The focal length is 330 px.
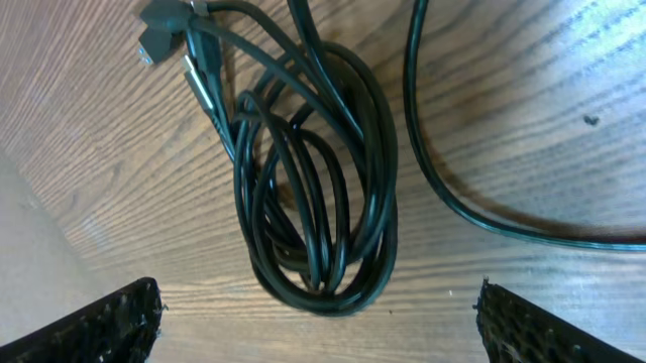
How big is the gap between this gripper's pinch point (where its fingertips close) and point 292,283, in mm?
45

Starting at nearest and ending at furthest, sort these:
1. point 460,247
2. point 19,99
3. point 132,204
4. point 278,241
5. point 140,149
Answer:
point 460,247
point 278,241
point 140,149
point 132,204
point 19,99

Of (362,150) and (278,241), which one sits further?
(278,241)

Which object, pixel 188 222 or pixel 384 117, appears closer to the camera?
pixel 384 117

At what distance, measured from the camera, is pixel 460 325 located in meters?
0.176

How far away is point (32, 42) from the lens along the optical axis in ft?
0.862

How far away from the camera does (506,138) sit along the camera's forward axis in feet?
0.420

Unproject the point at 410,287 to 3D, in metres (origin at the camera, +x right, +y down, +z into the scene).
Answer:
(0.048, 0.059, 0.182)

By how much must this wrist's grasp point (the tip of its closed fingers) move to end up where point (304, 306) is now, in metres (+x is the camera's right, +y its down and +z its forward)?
(-0.007, 0.016, 0.037)

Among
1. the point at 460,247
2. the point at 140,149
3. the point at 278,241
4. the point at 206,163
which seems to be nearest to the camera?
the point at 460,247

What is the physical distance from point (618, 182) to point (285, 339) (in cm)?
24.0

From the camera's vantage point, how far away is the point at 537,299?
0.149 metres

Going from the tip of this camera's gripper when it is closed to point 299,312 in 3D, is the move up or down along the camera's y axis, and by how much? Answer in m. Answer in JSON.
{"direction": "down", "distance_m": 0.062}

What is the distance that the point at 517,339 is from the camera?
78mm

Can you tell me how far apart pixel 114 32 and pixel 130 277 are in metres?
0.271

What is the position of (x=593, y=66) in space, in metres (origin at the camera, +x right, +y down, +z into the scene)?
(0.088, -0.038, 0.107)

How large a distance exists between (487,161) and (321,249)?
77 millimetres

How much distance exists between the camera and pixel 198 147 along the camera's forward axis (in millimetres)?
218

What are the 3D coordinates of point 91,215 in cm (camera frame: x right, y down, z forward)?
(-24.9, 3.6, 34.8)

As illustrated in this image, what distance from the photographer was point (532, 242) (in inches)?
5.50

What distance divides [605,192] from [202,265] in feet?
0.889

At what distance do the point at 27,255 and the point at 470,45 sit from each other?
0.510 metres

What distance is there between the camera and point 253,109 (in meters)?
0.158

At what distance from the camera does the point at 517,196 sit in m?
0.135

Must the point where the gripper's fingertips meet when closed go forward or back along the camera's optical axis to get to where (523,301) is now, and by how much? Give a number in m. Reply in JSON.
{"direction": "back", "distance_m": 0.017}
